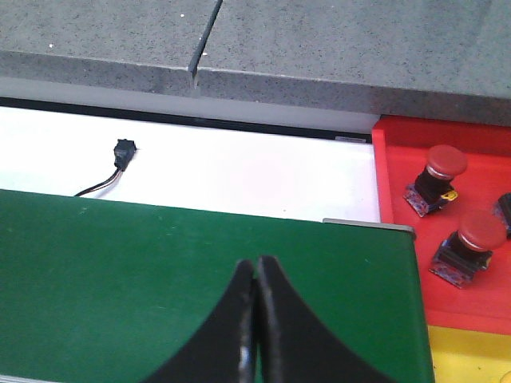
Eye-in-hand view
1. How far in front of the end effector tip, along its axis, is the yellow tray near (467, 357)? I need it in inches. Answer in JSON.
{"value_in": 6.5}
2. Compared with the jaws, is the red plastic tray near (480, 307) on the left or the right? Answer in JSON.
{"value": "right"}
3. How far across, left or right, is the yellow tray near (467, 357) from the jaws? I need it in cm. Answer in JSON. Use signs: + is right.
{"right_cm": 17.7}
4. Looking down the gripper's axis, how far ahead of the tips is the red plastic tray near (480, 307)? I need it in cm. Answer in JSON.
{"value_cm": 20.2}
